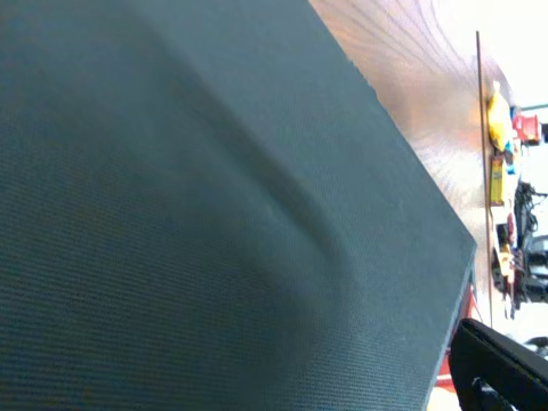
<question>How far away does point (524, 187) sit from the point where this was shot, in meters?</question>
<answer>That's 1.405 meters.</answer>
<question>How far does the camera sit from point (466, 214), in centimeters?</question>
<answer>Approximately 63.7 centimeters.</answer>
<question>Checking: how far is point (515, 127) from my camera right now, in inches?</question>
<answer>Roughly 39.7 inches from the viewpoint.</answer>
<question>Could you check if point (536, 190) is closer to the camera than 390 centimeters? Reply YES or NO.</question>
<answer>YES</answer>
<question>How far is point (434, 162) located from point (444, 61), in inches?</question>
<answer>Estimated: 6.9 inches.</answer>
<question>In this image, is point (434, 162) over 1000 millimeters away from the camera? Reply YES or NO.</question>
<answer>NO</answer>
